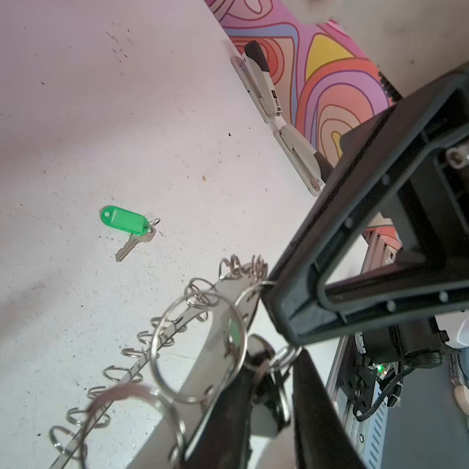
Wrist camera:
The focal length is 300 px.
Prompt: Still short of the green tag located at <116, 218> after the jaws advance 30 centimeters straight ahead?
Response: No.

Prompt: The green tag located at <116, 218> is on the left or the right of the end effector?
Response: left

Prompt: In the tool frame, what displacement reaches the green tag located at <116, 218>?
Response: 16.3 centimeters to the left, 7.2 centimeters down and 21.0 centimeters forward.

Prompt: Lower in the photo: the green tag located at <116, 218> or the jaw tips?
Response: The jaw tips.

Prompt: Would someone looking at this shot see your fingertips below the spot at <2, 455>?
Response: No.

